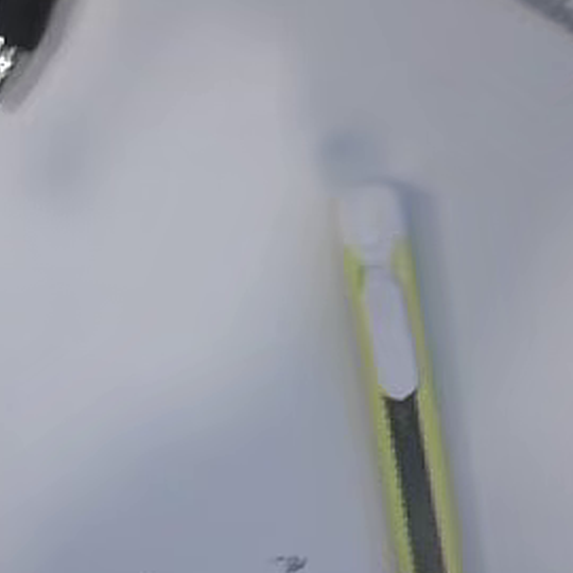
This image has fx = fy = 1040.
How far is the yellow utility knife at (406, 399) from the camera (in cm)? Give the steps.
Real size ~ 1.4 cm
Edges: (373, 405), (435, 394)
Size in the image = sqrt((435 - 373)**2 + (405 - 394)**2) = 63 px
Depth = focal length * real size / size in the image = 1040 * 1.4 / 63 = 23.1 cm
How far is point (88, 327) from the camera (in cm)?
25.0
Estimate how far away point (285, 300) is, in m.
0.242
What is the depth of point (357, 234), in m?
0.224
